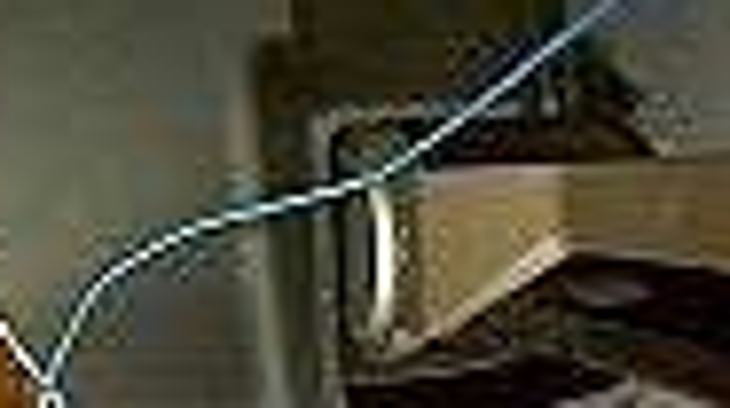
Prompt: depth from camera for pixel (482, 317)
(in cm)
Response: About 30.1 cm from the camera.

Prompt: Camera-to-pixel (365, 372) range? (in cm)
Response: It's 43.4 cm away.

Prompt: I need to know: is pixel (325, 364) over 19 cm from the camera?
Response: Yes

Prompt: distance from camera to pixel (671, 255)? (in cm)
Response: Roughly 22.3 cm from the viewpoint.

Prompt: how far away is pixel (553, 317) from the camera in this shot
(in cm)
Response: It's roughly 27.6 cm from the lens.

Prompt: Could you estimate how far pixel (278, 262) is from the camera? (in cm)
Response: I'd say 38.3 cm.

